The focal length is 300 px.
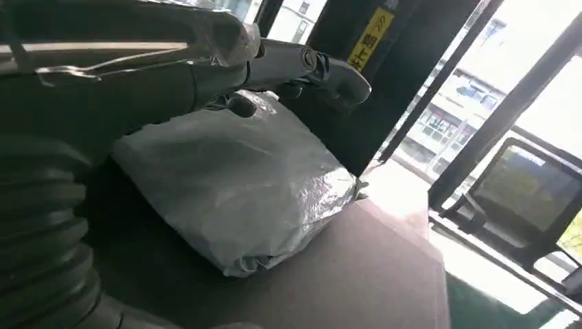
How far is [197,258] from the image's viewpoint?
19.0cm

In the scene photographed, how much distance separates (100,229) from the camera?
171 millimetres

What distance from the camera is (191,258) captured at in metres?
0.188

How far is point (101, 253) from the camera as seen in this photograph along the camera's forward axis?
0.511ft

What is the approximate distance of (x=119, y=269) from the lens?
6.02 inches

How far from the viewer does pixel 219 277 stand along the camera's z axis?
0.185 metres
